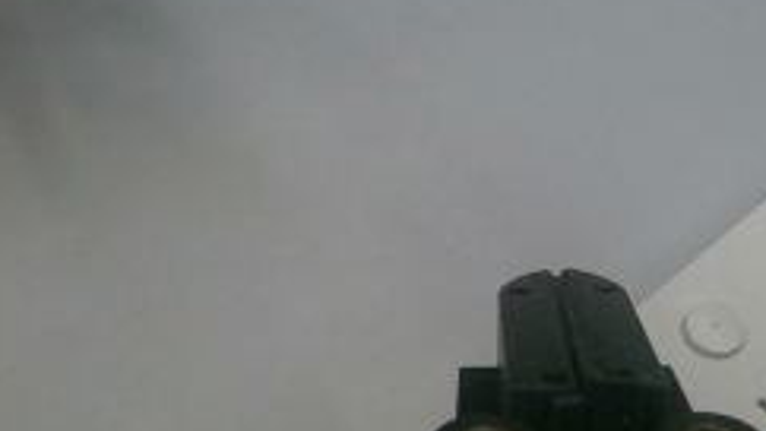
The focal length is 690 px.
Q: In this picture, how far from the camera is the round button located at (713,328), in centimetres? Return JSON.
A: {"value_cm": 16.0}
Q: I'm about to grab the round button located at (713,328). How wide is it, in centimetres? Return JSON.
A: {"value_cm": 1.5}
